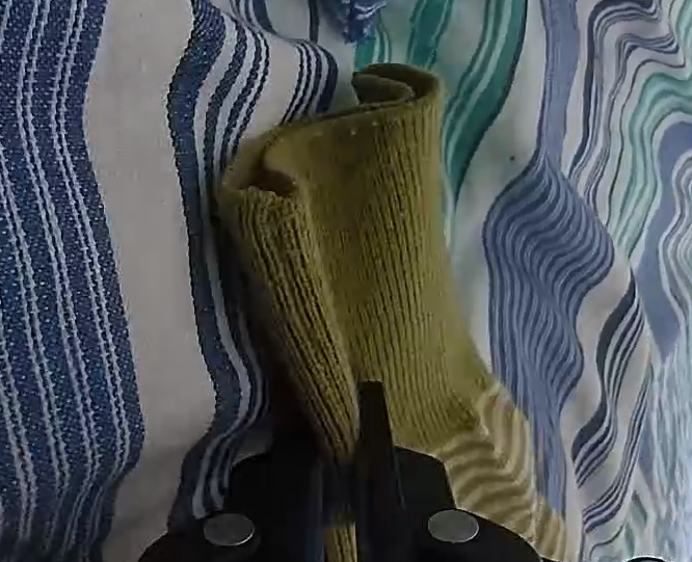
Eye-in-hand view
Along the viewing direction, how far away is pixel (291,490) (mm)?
88 mm
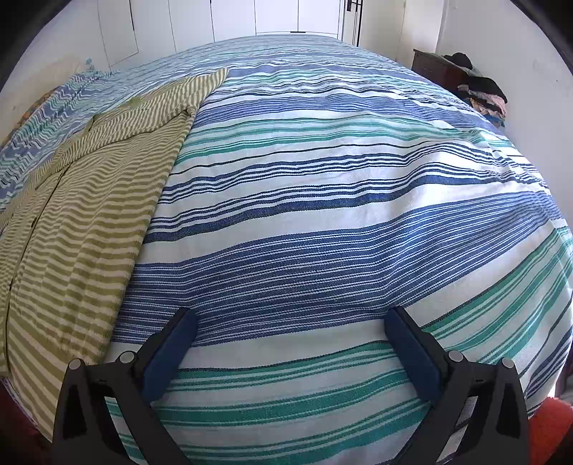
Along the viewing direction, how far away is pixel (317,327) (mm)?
91 mm
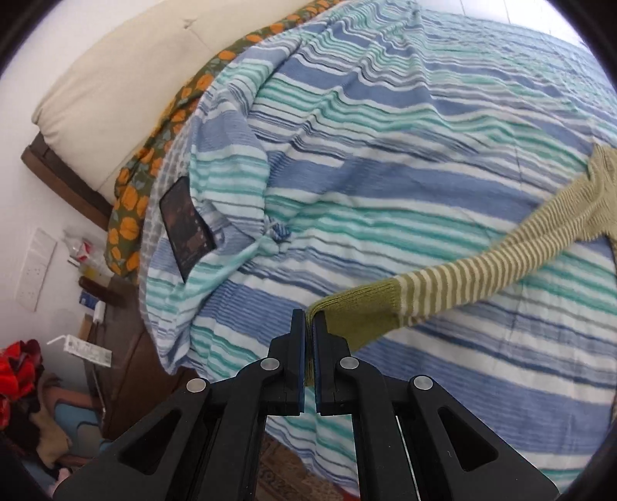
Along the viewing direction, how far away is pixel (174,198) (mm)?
322 mm
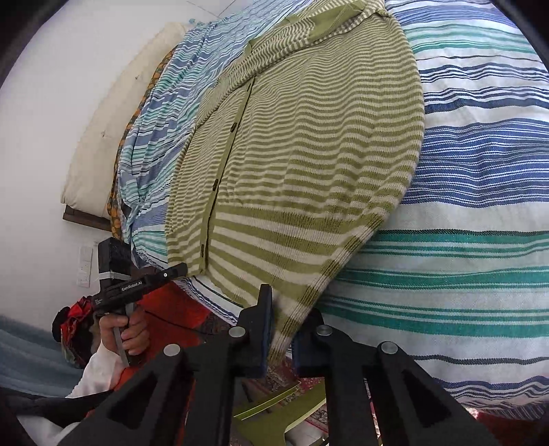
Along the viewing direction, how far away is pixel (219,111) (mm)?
317 mm
